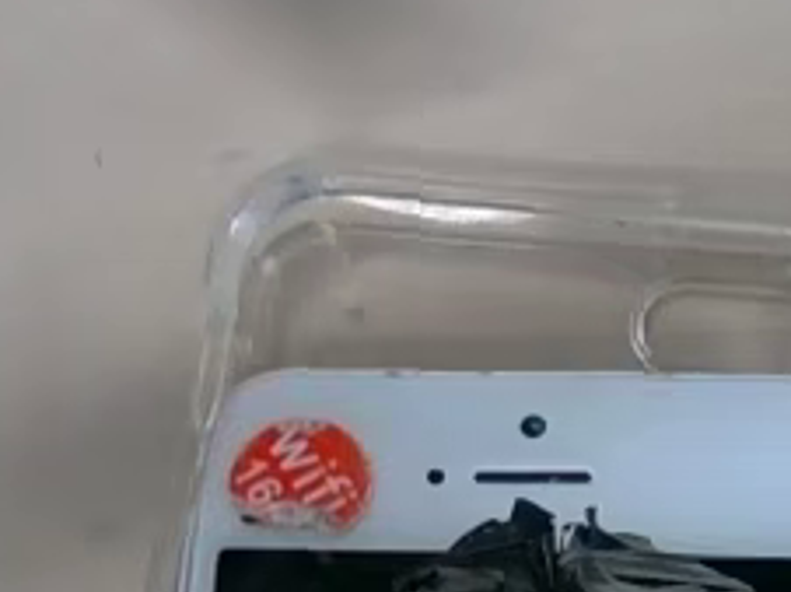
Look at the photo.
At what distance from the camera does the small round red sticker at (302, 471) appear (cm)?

11.1 cm

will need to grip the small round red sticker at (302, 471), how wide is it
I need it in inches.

0.5 in

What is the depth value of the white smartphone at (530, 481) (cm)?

11.0 cm

